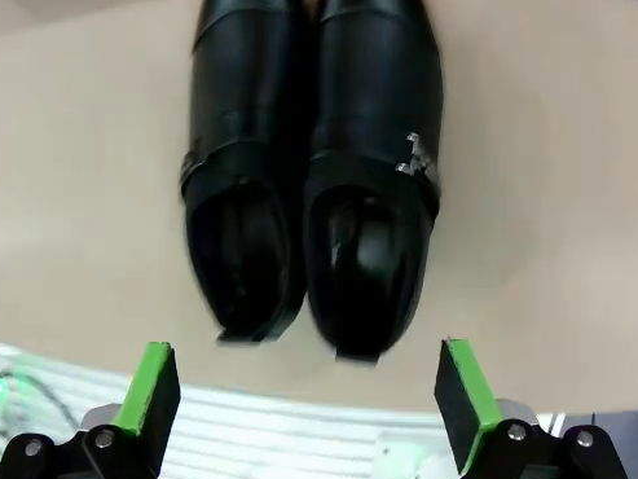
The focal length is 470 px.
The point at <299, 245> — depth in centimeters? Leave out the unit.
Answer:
26
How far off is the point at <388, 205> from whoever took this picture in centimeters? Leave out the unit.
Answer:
24
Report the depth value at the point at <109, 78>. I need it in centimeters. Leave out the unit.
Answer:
34
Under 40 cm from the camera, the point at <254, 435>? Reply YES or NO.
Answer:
NO.
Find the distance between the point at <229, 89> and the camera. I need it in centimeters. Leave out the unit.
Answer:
26
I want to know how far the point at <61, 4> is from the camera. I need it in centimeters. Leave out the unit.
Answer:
33
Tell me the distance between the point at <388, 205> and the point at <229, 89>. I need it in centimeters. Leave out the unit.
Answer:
11
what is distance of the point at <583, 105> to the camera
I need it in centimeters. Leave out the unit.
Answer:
29
